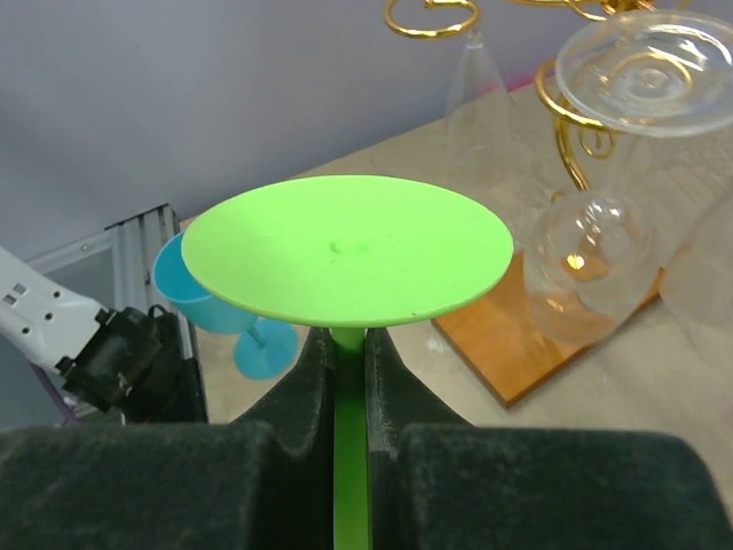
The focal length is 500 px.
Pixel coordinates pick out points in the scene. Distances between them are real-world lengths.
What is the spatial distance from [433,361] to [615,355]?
0.17 metres

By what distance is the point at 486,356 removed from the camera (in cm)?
47.8

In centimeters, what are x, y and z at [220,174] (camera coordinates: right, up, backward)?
(-20.8, 14.3, -70.7)

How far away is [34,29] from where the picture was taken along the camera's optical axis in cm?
50.3

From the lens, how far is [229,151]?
68.4 cm

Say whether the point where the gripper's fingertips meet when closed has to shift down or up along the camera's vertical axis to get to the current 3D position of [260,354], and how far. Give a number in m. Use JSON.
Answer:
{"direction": "down", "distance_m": 0.070}

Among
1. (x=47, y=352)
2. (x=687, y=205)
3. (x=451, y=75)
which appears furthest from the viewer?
(x=451, y=75)

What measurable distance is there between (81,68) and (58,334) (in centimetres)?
32.5

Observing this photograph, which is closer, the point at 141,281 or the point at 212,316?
the point at 212,316

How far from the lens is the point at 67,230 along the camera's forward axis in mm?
692

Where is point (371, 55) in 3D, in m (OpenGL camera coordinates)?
(0.006, 0.283, -0.646)

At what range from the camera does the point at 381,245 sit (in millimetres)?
116

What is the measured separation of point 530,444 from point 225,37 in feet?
2.08

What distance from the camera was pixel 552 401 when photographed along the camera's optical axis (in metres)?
0.46

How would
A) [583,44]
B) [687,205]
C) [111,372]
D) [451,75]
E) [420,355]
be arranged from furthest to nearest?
1. [451,75]
2. [687,205]
3. [420,355]
4. [111,372]
5. [583,44]

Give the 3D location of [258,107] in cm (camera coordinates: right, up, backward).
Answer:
(-14.2, 21.9, -64.9)

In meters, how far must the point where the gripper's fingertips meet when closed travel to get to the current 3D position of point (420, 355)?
0.37

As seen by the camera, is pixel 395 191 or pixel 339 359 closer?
pixel 339 359

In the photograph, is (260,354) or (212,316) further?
(260,354)

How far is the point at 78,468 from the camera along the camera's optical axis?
32mm

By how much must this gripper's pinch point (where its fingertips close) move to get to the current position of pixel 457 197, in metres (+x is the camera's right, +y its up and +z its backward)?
(0.029, 0.039, 0.014)

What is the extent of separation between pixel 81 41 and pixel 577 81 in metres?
0.54

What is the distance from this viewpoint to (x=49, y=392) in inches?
19.04

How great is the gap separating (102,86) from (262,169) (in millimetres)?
228

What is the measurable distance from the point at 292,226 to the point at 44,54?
22.12 inches

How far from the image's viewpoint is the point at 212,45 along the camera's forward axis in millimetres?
572

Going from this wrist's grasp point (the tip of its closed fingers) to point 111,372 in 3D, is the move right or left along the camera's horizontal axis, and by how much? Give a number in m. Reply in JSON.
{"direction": "left", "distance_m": 0.212}
